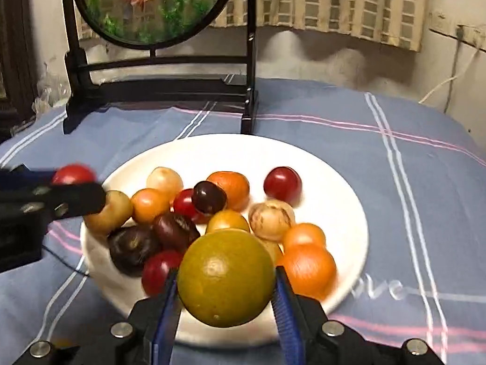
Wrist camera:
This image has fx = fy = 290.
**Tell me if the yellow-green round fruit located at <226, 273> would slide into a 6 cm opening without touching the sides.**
Yep

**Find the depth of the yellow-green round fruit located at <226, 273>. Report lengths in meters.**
The yellow-green round fruit located at <226, 273> sits 0.099 m from the camera.

